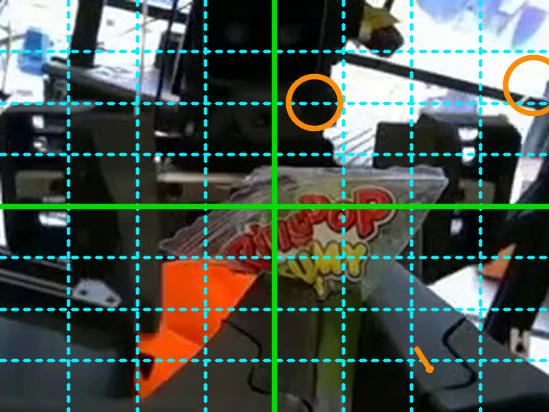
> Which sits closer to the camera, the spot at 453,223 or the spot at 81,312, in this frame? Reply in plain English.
The spot at 453,223 is the nearer one.
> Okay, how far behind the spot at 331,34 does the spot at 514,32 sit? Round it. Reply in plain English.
122 inches farther.
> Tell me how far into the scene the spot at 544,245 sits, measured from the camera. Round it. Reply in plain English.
About 25 inches.
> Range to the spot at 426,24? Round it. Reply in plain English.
Somewhere near 130 inches.
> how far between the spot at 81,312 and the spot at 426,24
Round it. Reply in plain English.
Roughly 118 inches in a straight line.
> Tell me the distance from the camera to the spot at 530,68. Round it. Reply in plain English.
Its depth is about 134 inches.
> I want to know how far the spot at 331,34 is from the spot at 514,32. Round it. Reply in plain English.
About 135 inches.
